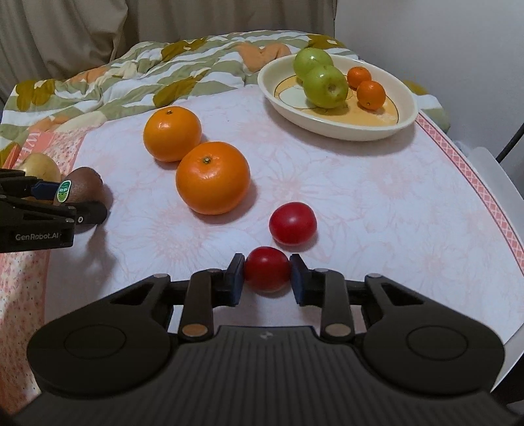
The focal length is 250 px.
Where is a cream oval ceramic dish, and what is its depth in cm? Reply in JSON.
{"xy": [406, 108], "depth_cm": 25.7}
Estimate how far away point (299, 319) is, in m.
0.148
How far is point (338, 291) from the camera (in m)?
0.080
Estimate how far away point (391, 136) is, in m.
0.255
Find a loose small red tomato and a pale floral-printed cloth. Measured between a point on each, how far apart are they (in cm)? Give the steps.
Loose small red tomato: pixel (292, 223), depth: about 16.5 cm
Pale floral-printed cloth: pixel (344, 183), depth: about 21.4 cm
Difference across the image: about 6.2 cm
Depth difference = 21.4 - 16.5 = 4.9 cm
Distance = sqrt(difference across the image^2 + depth difference^2) = sqrt(6.2^2 + 4.9^2) = 7.9 cm
